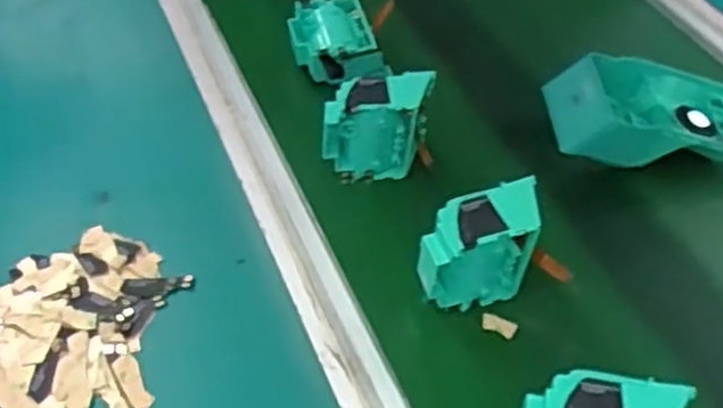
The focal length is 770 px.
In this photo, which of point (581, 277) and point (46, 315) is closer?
point (46, 315)

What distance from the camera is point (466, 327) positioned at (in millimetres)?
513

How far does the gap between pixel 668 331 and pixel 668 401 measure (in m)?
0.165

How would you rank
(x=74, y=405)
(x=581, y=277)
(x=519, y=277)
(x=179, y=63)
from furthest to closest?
(x=179, y=63)
(x=581, y=277)
(x=519, y=277)
(x=74, y=405)

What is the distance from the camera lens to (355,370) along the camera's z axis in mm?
473

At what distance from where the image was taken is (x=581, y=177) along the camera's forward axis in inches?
24.30

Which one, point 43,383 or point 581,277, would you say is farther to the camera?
point 581,277

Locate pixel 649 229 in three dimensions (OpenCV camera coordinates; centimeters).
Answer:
(21.5, 1.8, 60.0)

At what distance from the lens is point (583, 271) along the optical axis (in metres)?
0.558

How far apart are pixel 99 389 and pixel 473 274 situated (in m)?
0.236

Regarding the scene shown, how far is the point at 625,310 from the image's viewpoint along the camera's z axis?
1.805 ft

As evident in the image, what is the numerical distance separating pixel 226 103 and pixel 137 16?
16.2cm

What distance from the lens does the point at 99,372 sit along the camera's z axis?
1.503 ft

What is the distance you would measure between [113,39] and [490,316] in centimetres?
44.0

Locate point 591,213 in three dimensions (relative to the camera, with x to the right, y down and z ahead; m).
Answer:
(0.174, 0.007, 0.604)

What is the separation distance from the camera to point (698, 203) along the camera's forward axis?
0.609 m

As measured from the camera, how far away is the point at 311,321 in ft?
1.594

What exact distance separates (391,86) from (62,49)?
0.364 m

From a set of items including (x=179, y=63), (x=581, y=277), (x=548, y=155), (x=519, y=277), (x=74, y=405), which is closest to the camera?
(x=74, y=405)

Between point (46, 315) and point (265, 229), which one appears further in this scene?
point (265, 229)

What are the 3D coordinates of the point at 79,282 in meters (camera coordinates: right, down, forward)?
(-0.185, 0.051, 0.499)

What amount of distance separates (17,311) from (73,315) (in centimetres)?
3.6

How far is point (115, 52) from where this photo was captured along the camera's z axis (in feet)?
2.330
